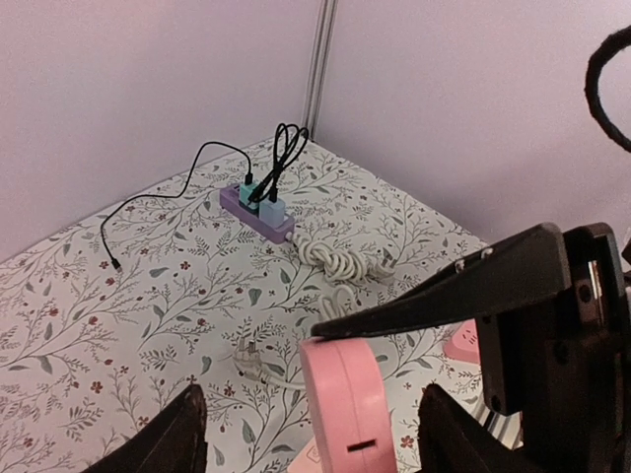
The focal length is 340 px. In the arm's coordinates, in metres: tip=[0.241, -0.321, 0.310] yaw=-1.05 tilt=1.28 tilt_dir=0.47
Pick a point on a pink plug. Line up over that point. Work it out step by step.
Pink plug: pixel (340, 404)
Spot straight below the gripper: (312, 405)
Offset right in the picture ≈ 0.003 m
Offset up in the picture ≈ -0.007 m
Picture right, in the arm's axes = (cos(yaw), sin(yaw)) = (cos(-1.05), sin(-1.05)) = (0.498, -0.867)
Picture up, in the arm's axes = (-sin(yaw), cos(yaw)) = (0.867, 0.498)
Move = offset right × picture right + offset up × picture up = 0.003 × (0.498, -0.867) + (-0.007) × (0.867, 0.498) = (-0.005, -0.006) m
Target = tip + move = (0.241, -0.321) + (-0.005, -0.006) = (0.236, -0.327) m
Length of the move = √((-0.005)² + (-0.006)²) = 0.008 m
Already lined up (within 0.02 m)? 0.008 < 0.02, so yes
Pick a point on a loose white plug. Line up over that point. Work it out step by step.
Loose white plug: pixel (248, 357)
Spot straight below the gripper: (312, 405)
Offset right in the picture ≈ -0.033 m
Offset up in the picture ≈ 0.153 m
Picture right, in the arm's axes = (cos(yaw), sin(yaw)) = (cos(-1.05), sin(-1.05)) = (0.498, -0.867)
Picture up, in the arm's axes = (-sin(yaw), cos(yaw)) = (0.867, 0.498)
Move = offset right × picture right + offset up × picture up = -0.033 × (0.498, -0.867) + 0.153 × (0.867, 0.498) = (0.116, 0.105) m
Target = tip + move = (0.241, -0.321) + (0.116, 0.105) = (0.357, -0.216) m
Length of the move = √(0.116² + 0.105²) = 0.156 m
Already lined up (within 0.02 m)? 0.156 ≥ 0.02, so no
